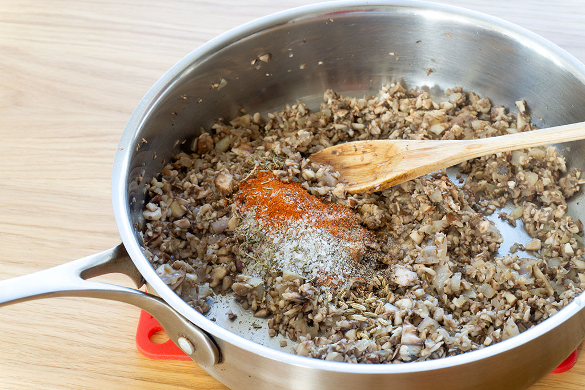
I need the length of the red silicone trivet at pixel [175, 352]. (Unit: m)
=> ~0.210 m
